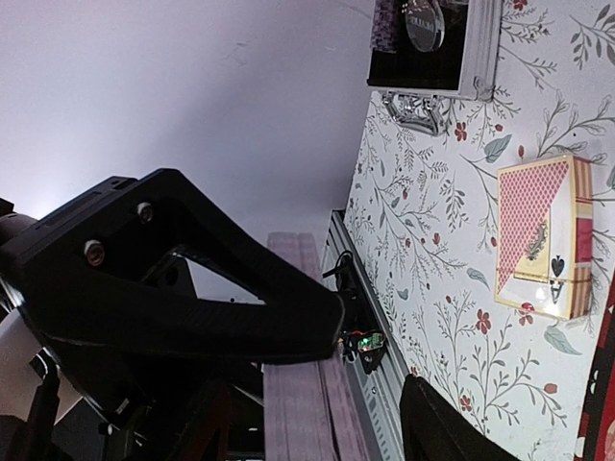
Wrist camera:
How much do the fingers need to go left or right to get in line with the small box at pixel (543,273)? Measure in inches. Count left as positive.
-5.2

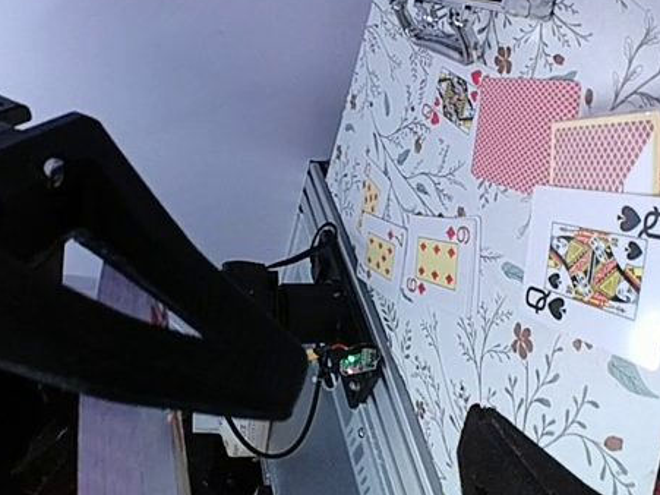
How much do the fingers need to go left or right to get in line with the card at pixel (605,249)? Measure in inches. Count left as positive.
-5.1

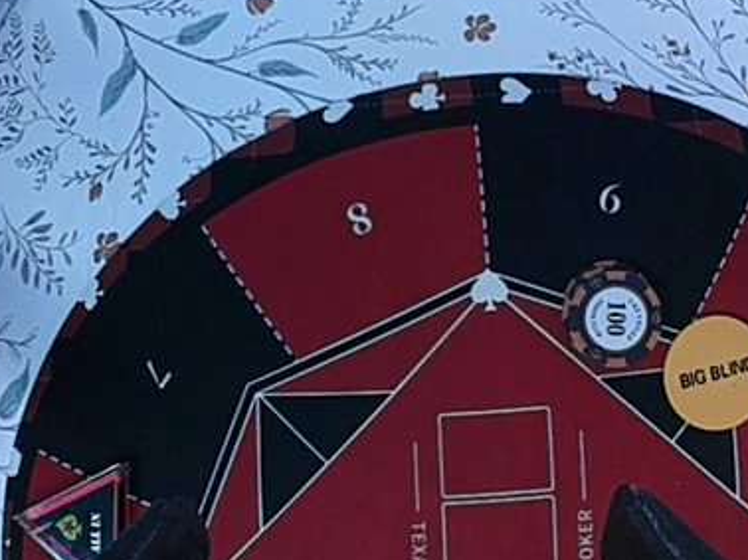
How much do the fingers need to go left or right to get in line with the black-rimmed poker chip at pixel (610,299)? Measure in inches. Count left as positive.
-3.5

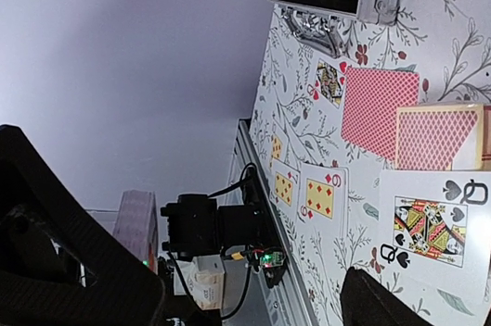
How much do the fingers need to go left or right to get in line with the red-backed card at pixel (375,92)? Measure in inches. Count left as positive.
-4.3

